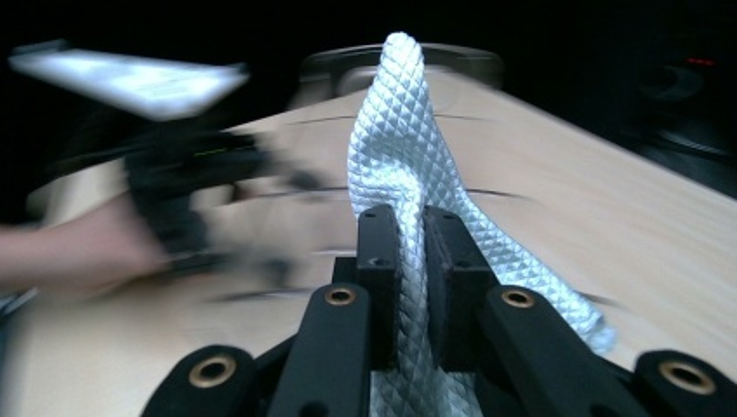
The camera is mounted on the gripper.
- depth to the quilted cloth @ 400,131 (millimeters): 98
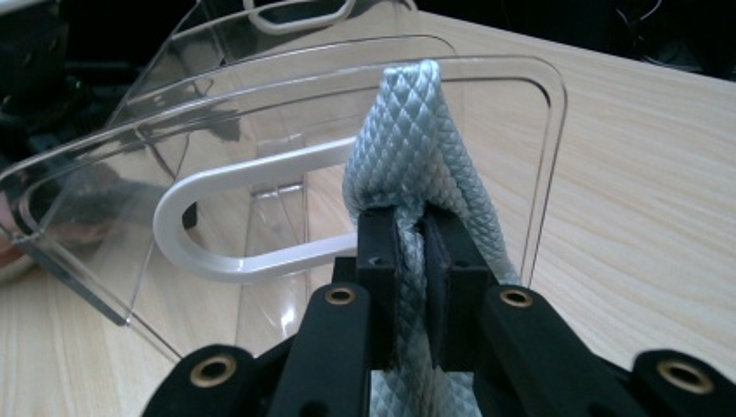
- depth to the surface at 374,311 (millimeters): 73
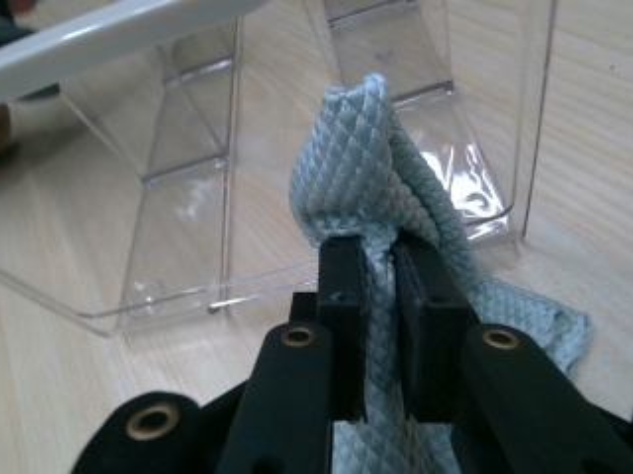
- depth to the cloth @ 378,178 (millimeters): 92
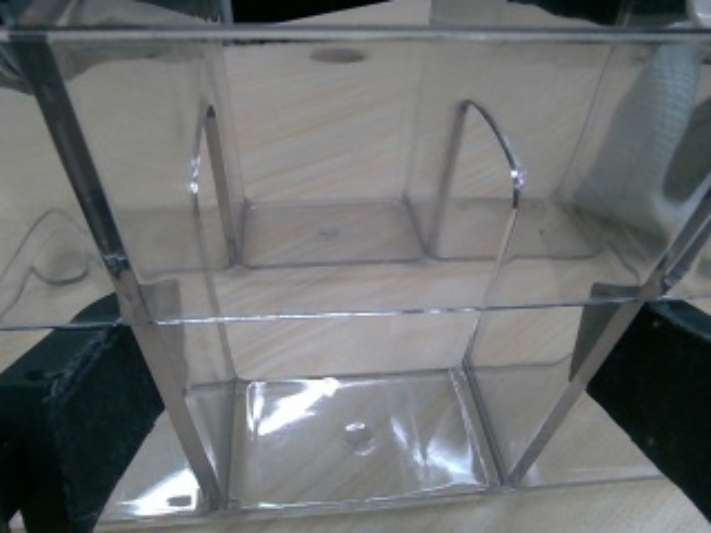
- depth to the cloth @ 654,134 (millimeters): 61
